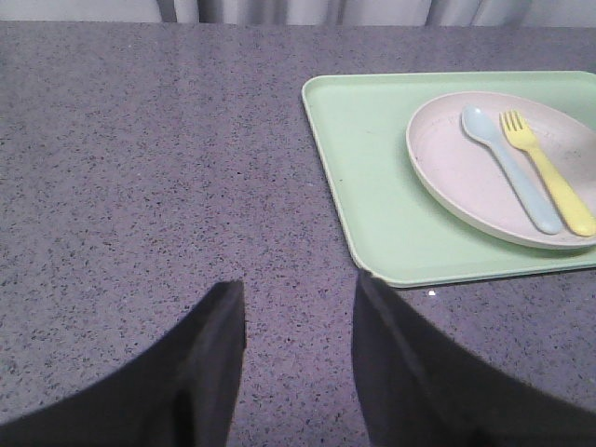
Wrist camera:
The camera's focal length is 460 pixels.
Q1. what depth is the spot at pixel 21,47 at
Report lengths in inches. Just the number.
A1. 19.8

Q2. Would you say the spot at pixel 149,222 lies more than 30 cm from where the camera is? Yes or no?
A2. Yes.

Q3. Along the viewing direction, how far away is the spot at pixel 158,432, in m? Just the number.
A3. 0.062

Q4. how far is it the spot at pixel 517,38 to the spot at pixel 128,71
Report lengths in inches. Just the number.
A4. 20.1

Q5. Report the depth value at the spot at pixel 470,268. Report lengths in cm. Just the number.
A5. 35.0

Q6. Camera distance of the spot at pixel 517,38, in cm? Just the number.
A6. 63.4

